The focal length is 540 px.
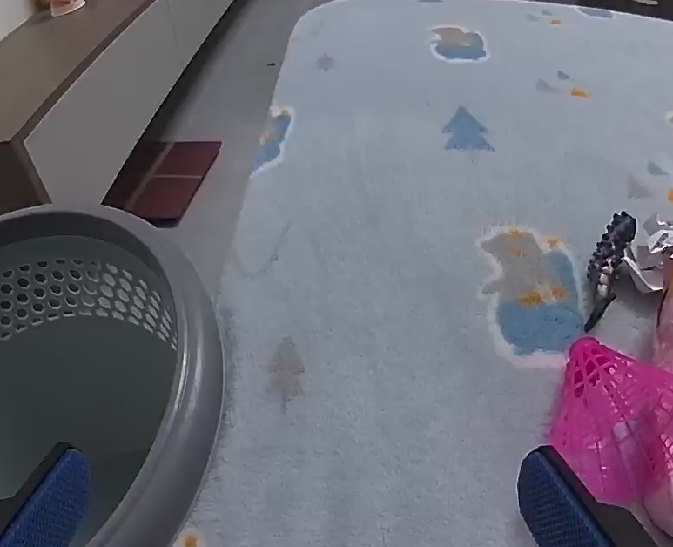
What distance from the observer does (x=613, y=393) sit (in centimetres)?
17.1

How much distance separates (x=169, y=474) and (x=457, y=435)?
0.376ft

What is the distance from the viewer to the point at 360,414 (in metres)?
0.216

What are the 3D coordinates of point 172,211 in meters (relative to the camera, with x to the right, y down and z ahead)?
(-0.316, -0.123, 0.997)

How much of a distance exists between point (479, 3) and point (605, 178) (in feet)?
1.075

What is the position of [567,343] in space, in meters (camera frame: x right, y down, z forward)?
(0.108, 0.032, 0.232)

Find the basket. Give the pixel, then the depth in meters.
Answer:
(210, 361), 0.223 meters

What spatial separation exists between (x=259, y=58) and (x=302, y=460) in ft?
4.844

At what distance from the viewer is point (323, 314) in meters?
0.253

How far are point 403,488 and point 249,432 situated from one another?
0.067 meters

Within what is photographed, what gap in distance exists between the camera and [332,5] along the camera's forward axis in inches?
21.47

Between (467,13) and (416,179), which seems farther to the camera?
(467,13)

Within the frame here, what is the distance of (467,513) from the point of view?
18.3 centimetres

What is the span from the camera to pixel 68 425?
1.328 feet

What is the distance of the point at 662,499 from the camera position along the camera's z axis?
0.528ft

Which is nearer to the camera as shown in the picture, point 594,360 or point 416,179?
point 594,360

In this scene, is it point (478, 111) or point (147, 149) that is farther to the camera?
point (147, 149)

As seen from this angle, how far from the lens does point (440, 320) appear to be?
0.246 meters
